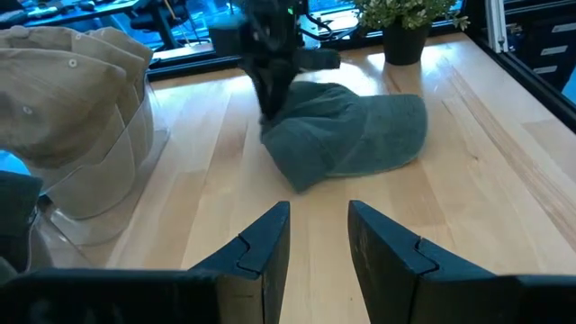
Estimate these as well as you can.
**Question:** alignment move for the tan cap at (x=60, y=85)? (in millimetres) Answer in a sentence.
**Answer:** Getting the TCP in line with the tan cap at (x=60, y=85) takes 252 millimeters to the left and 30 millimeters up.

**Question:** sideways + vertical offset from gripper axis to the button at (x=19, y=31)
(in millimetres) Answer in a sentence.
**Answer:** The in-plane displacement from the gripper axis to the button at (x=19, y=31) amounts to 334 millimeters to the left and 87 millimeters up.

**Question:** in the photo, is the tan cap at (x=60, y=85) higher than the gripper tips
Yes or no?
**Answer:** Yes.

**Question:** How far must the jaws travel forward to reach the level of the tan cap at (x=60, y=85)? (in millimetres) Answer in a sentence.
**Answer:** Only counting the approach direction, the tan cap at (x=60, y=85) is forward of the fingertip plane by 214 millimeters.

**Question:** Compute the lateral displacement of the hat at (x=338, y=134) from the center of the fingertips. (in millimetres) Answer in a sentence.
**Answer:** With respect to the gripper tips, the lateral displacement of the hat at (x=338, y=134) is 47 millimeters to the right.

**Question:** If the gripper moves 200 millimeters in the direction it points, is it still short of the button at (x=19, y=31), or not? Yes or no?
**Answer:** yes

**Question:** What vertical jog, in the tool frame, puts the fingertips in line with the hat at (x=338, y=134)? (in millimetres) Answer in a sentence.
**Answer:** The TCP, moving up or down in the gripper's frame to center on the hat at (x=338, y=134), needs to go 30 millimeters down.

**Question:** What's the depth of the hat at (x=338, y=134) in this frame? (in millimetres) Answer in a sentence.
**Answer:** The distance from the camera to the hat at (x=338, y=134) is 351 millimeters.

